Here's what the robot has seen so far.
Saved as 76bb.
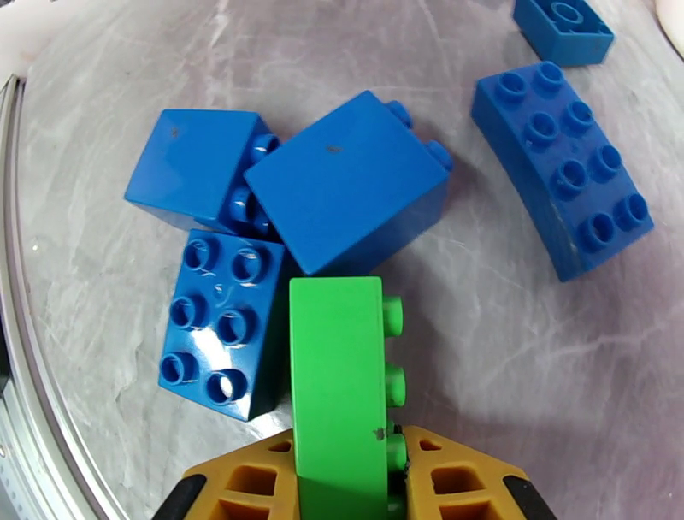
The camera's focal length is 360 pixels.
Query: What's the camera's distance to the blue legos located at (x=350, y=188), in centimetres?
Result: 7.9
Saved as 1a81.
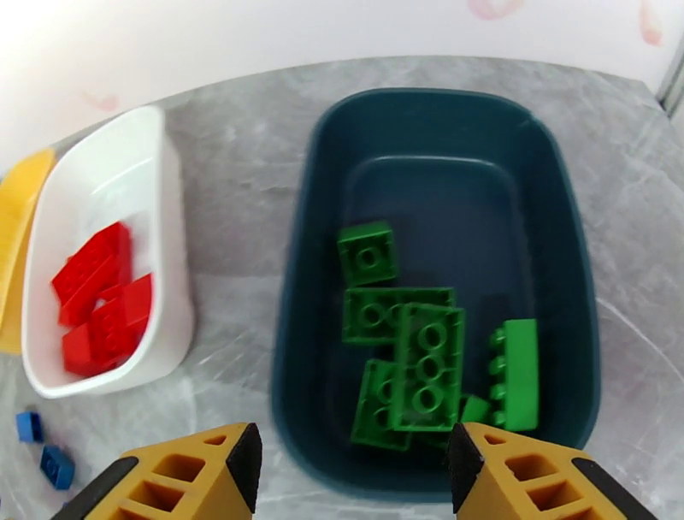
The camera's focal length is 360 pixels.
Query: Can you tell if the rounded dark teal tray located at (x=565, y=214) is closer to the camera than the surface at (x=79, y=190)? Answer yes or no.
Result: Yes
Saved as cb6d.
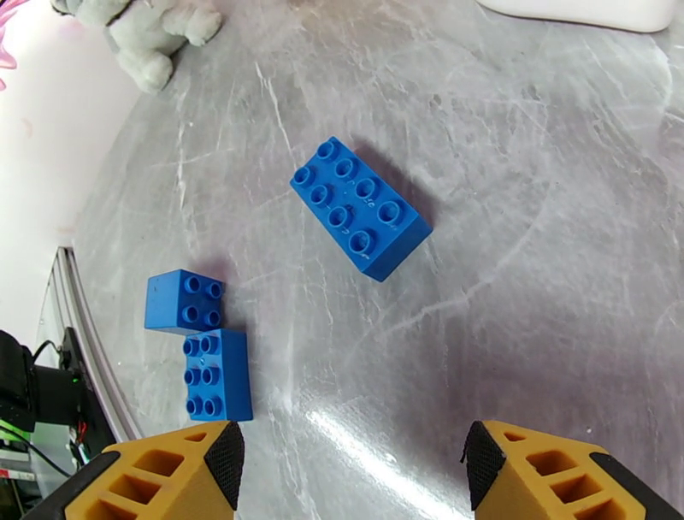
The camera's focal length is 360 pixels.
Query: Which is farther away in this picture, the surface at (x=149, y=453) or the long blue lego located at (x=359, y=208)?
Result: long blue lego located at (x=359, y=208)
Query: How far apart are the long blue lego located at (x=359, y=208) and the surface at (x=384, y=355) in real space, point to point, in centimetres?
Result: 6.2
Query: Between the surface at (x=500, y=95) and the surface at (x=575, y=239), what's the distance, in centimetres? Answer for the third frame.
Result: 7.8
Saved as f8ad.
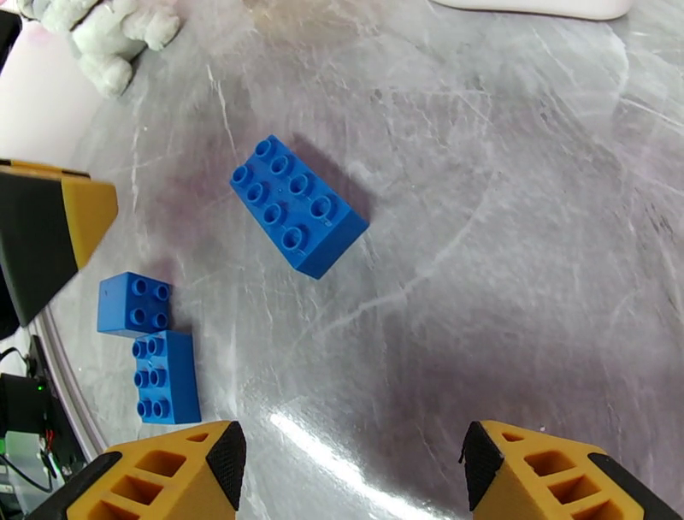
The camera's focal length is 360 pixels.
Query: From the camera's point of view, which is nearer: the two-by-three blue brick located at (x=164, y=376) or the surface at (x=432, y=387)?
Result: surface at (x=432, y=387)
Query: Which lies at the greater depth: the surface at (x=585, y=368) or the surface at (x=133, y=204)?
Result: surface at (x=133, y=204)
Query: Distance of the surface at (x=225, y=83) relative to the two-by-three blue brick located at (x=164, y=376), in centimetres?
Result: 20.0
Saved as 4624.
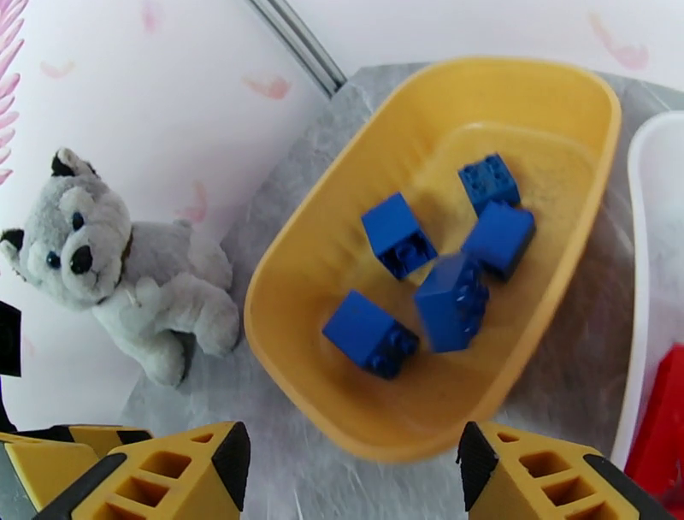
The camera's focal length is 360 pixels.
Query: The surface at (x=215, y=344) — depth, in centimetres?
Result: 28.4
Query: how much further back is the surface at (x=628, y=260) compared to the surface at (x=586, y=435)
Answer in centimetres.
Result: 2.7
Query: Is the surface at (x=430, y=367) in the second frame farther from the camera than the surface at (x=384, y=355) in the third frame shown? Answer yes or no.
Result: Yes
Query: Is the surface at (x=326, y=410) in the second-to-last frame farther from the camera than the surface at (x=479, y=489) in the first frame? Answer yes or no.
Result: Yes
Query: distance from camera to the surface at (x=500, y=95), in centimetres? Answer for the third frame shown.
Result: 14.8
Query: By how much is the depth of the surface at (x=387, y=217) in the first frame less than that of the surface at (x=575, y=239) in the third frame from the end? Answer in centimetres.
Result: 4.3
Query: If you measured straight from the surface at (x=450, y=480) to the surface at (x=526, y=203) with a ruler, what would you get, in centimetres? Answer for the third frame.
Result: 11.5
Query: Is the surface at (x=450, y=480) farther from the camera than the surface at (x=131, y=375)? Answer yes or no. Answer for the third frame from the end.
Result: No
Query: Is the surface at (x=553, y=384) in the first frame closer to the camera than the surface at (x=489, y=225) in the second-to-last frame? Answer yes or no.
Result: Yes
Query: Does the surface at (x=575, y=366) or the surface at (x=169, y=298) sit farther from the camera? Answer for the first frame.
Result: surface at (x=169, y=298)
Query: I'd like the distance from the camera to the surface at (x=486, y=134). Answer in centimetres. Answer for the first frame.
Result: 10.7
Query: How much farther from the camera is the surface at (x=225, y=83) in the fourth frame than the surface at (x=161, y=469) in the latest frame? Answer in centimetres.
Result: 16.4
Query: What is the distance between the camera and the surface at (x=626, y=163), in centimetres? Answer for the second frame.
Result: 26.1
